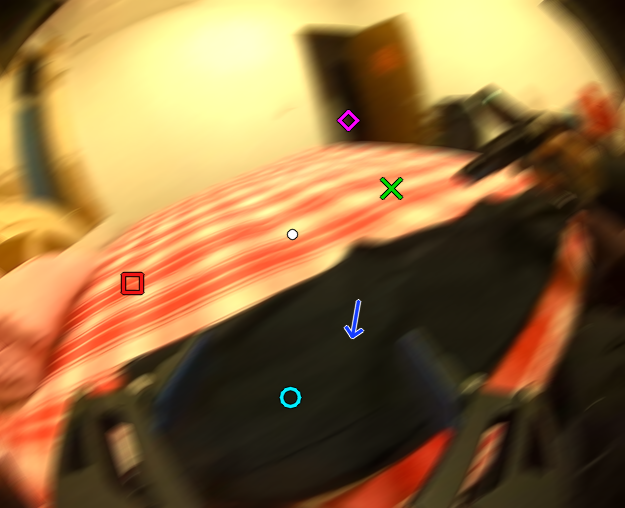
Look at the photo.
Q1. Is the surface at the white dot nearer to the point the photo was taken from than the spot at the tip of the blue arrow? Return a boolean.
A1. False

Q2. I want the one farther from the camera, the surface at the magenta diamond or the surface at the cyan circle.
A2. The surface at the magenta diamond.

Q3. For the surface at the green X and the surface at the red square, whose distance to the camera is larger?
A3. The surface at the green X.

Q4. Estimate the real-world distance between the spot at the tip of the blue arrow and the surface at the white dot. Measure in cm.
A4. Roughly 27.9 centimeters.

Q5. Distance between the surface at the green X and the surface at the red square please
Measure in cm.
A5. Roughly 66.1 centimeters.

